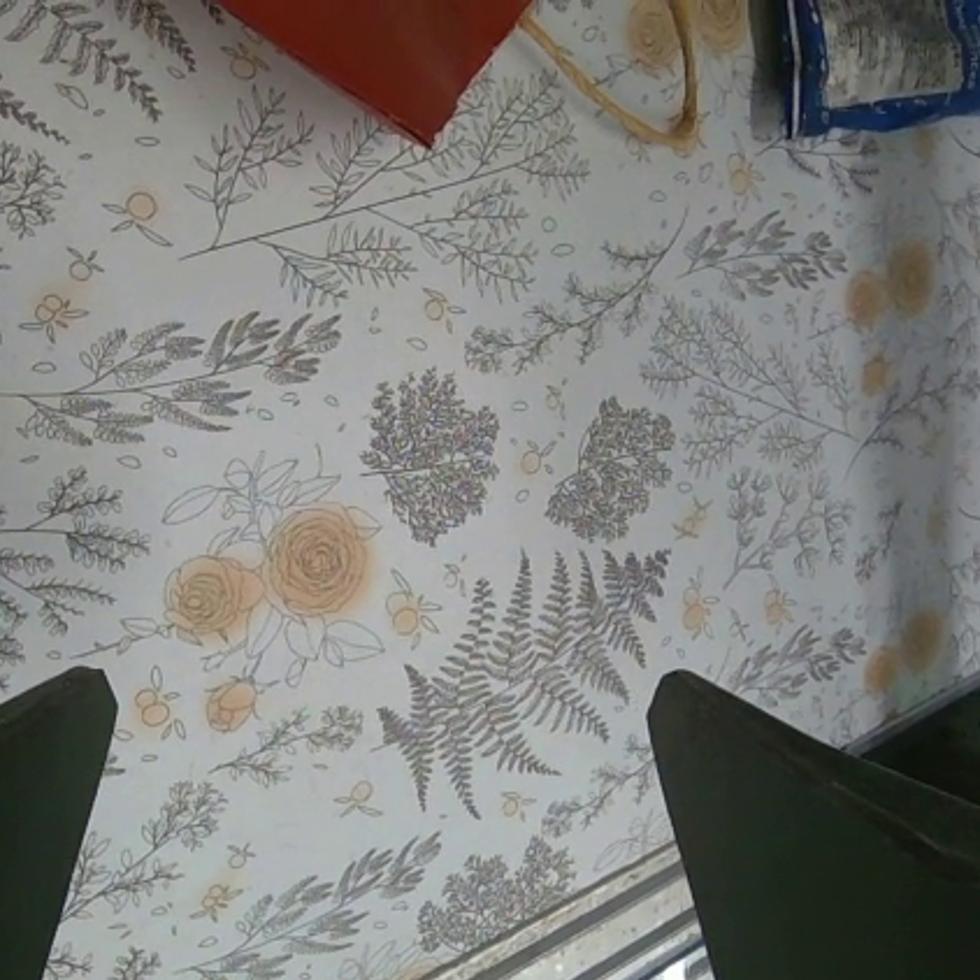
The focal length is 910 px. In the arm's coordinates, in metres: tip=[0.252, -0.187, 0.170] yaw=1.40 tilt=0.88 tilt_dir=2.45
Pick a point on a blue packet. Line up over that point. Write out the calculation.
Blue packet: pixel (872, 63)
Spot straight below the gripper: (124, 564)
Gap right in the picture ≈ 0.349 m
Gap up in the picture ≈ 0.216 m
Picture right, in the arm's axes = (cos(yaw), sin(yaw)) = (cos(1.40), sin(1.40)) = (0.170, 0.985)
Picture up, in the arm's axes = (-sin(yaw), cos(yaw)) = (-0.985, 0.170)
Move = gap right · picture right + gap up · picture up = 0.349 · (0.170, 0.985) + 0.216 · (-0.985, 0.170) = (-0.153, 0.380) m
Goal = tip + move = (0.252, -0.187) + (-0.153, 0.380) = (0.099, 0.193) m
Length of the move = √((-0.153)² + 0.380²) = 0.410 m
Lined up before the move (within 0.02 m)? 0.410 ≥ 0.02, so no
